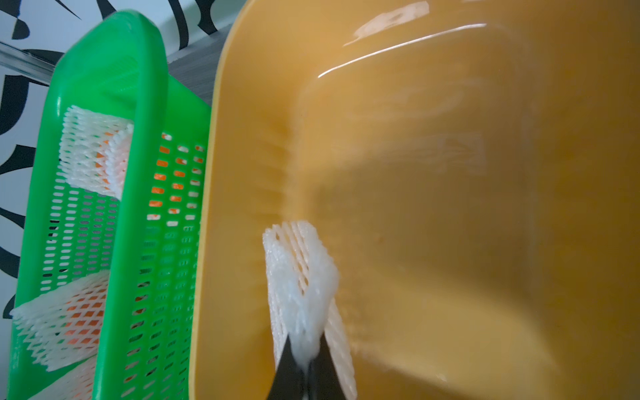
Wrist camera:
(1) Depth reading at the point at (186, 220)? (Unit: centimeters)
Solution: 14.4
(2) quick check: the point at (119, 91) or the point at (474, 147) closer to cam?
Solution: point at (474, 147)
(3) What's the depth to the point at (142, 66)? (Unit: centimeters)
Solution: 11.1
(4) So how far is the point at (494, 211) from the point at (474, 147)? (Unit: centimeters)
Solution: 3.1
